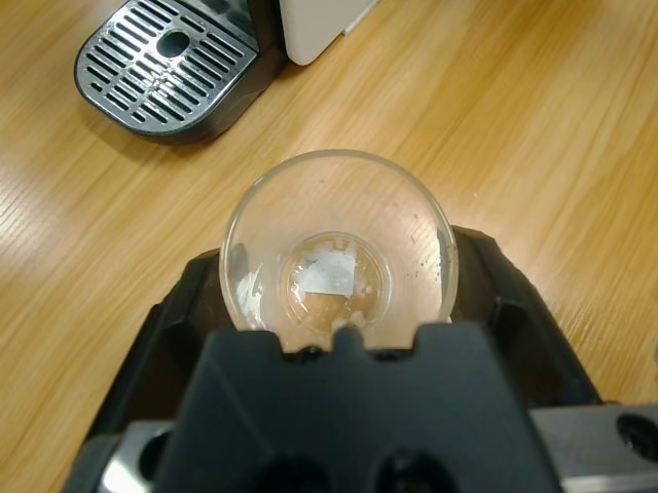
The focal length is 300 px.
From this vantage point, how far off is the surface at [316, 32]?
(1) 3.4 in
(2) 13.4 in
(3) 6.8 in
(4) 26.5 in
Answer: (3)
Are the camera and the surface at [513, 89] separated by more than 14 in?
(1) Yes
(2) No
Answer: (2)
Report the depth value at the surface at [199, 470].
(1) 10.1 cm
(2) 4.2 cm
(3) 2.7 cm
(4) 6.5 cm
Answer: (2)
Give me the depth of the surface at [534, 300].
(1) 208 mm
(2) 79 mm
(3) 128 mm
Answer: (2)
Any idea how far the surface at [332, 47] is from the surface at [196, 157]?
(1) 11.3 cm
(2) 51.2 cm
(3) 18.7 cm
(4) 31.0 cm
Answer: (1)
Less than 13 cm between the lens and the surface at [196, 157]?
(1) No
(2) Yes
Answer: (1)
